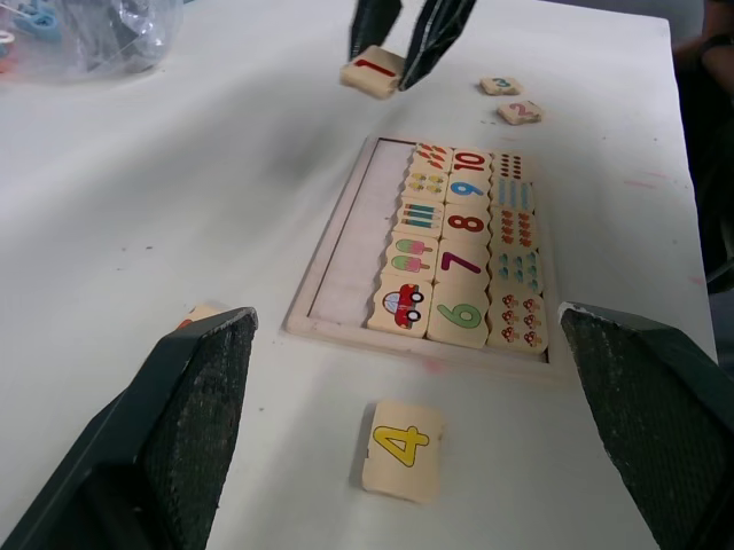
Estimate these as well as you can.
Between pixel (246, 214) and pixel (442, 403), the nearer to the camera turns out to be pixel (442, 403).
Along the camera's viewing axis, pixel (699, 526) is 6.2 centimetres out.
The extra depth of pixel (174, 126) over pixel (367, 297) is 11.7 centimetres.
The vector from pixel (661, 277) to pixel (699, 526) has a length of 22.6 centimetres.
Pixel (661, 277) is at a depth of 25.1 centimetres.
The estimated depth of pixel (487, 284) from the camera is 23.3 centimetres.
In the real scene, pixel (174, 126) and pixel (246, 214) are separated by 12.8 centimetres, point to point.
